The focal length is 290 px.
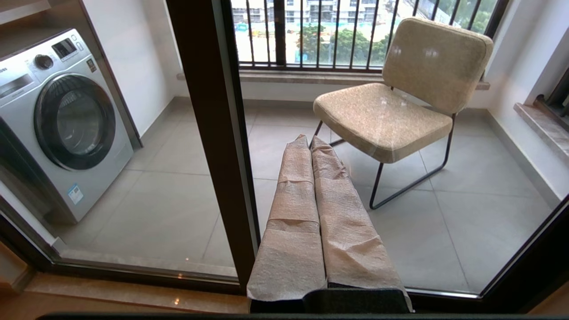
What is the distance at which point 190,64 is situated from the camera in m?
0.551

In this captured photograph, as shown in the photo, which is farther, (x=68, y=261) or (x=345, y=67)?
(x=345, y=67)

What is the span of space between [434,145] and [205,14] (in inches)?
68.92

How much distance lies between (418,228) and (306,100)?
1174 mm

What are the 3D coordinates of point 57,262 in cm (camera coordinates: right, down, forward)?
(-101.7, 41.0, 128.6)

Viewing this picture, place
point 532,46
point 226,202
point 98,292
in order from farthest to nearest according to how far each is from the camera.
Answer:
point 532,46
point 98,292
point 226,202

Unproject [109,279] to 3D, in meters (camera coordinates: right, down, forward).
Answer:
(-0.765, 0.476, 1.259)

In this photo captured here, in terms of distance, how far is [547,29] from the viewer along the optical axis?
1.563 m

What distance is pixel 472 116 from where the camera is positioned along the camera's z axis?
2.025m

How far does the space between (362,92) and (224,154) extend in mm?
1205

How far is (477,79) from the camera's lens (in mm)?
1321

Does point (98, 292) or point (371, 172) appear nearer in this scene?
point (98, 292)

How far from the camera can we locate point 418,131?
1.369 m

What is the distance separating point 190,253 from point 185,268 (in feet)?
0.259

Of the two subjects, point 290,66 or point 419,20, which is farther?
point 290,66

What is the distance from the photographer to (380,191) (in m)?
1.610

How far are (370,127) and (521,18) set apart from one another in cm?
125.0

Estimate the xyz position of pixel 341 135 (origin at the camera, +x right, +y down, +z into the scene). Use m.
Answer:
(0.294, -0.179, 1.492)

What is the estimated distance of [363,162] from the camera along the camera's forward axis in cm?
176.2

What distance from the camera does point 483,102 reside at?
6.756ft

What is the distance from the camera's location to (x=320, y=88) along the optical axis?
80.49 inches

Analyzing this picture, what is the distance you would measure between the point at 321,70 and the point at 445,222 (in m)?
1.276

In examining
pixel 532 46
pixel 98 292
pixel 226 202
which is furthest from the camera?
pixel 532 46
